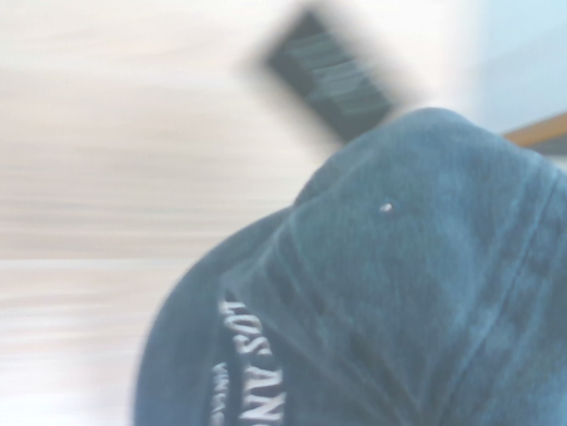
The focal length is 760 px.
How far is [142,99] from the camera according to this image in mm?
406

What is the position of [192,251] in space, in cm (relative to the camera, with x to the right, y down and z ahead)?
(-5.0, 2.1, 41.2)

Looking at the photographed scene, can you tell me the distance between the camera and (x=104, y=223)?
0.396 metres

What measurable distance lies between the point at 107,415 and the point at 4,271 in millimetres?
89

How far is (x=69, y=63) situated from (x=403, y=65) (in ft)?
0.656

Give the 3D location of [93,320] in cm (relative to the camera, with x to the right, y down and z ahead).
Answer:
(-9.7, 5.5, 38.9)

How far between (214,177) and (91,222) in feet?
0.232

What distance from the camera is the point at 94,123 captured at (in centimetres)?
39.6

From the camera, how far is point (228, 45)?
0.429m

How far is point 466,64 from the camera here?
0.490 metres

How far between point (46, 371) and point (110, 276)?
0.056 metres

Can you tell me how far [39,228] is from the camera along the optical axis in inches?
15.10

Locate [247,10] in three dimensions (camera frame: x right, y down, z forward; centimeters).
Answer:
(-2.1, -11.5, 43.5)

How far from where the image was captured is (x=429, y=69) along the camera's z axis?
477 millimetres

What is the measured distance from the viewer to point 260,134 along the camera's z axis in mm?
430

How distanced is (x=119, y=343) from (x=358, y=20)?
9.28 inches

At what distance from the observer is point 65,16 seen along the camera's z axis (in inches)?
15.60

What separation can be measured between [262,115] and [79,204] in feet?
0.373
